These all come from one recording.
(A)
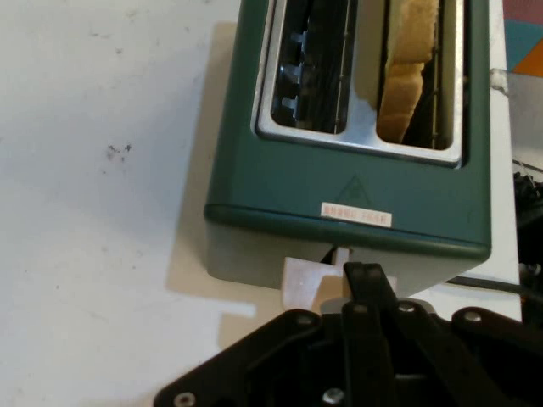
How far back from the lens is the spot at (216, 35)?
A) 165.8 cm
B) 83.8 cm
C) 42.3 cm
C
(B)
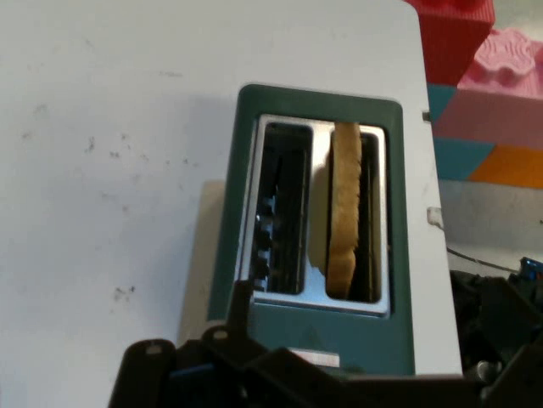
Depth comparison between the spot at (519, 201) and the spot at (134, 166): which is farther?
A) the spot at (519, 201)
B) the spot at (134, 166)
A
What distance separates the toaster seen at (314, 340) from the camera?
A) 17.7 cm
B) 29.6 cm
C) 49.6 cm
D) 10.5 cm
B
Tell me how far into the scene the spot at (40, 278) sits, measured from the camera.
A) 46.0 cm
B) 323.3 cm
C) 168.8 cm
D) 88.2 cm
A
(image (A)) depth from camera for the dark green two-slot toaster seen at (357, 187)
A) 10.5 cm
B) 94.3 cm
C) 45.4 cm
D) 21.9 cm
D
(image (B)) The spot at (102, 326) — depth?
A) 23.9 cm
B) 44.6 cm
B
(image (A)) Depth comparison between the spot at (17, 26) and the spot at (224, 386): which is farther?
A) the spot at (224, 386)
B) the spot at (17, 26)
B
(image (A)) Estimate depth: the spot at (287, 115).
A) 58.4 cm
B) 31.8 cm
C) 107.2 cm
B
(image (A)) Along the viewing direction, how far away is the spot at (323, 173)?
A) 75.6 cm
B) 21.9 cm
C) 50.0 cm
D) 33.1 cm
B
